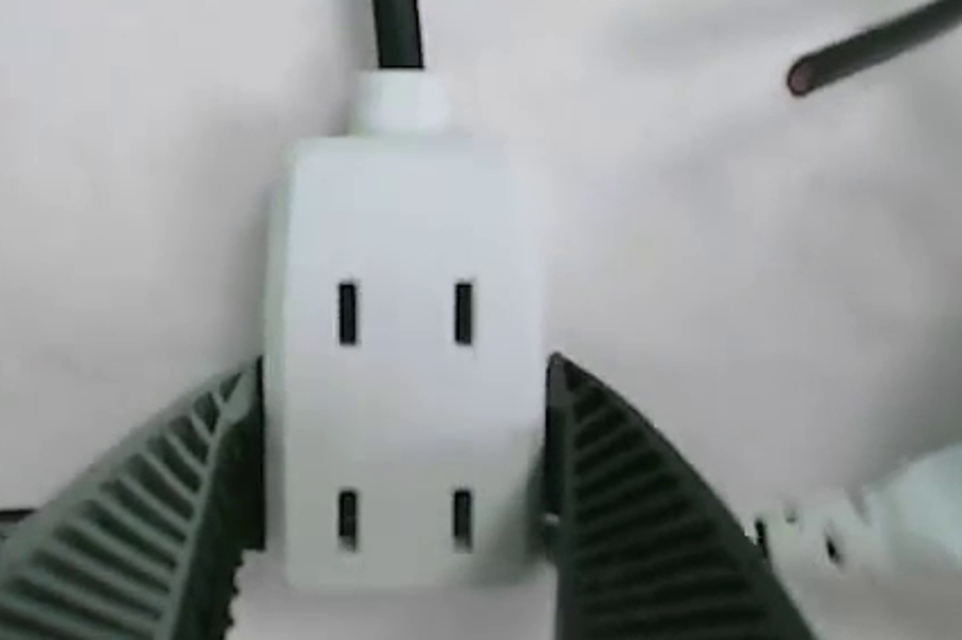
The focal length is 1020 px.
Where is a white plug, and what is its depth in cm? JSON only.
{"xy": [406, 290], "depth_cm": 10.5}
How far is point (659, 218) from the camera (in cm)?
12.3
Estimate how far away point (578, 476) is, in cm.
9.9
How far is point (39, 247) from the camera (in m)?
0.125
